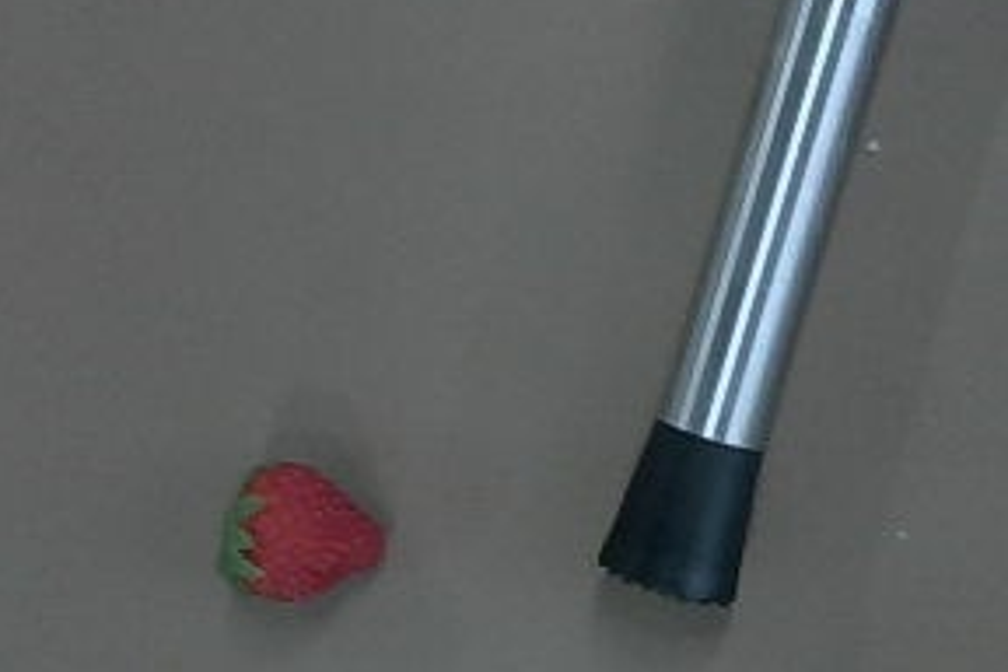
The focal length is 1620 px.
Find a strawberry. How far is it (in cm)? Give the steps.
Position in the image: (302, 533)
Edge pixels: (244, 589), (341, 493)
Size in the image = √((341 − 244)² + (589 − 493)²) = 136 px
True size ≈ 3.0 cm
Distance from the camera = focal length × true size / size in the image = 1620 × 3.0 / 136 = 35.7 cm
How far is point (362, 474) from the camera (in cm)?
39.4
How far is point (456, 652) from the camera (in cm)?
38.9
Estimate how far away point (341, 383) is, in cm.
39.5
